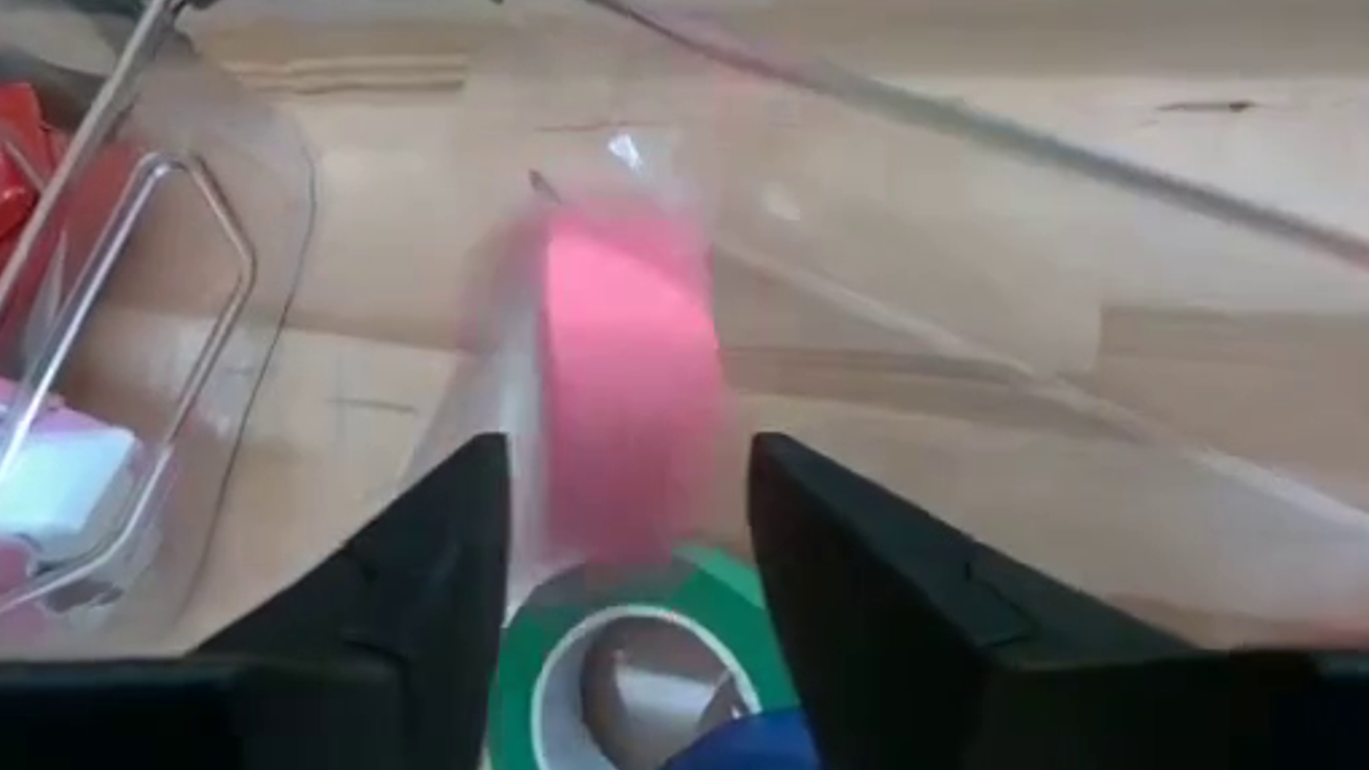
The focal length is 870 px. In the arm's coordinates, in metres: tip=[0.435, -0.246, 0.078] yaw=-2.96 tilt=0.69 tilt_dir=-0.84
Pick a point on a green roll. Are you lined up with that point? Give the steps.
Green roll: pixel (699, 594)
Going straight down, the gripper lands at: (764, 481)
Offset right in the picture ≈ -0.007 m
Offset up in the picture ≈ -0.020 m
Picture right, in the arm's axes = (cos(yaw), sin(yaw)) = (cos(-2.96), sin(-2.96)) = (-0.984, -0.181)
Picture up, in the arm's axes = (-sin(yaw), cos(yaw)) = (0.181, -0.984)
Move = offset right × picture right + offset up × picture up = -0.007 × (-0.984, -0.181) + (-0.020) × (0.181, -0.984) = (0.003, 0.021) m
Target = tip + move = (0.435, -0.246) + (0.003, 0.021) = (0.438, -0.225) m
Distance to move = √(0.003² + 0.021²) = 0.021 m
Lined up (within 0.02 m)? 0.021 ≥ 0.02, so no
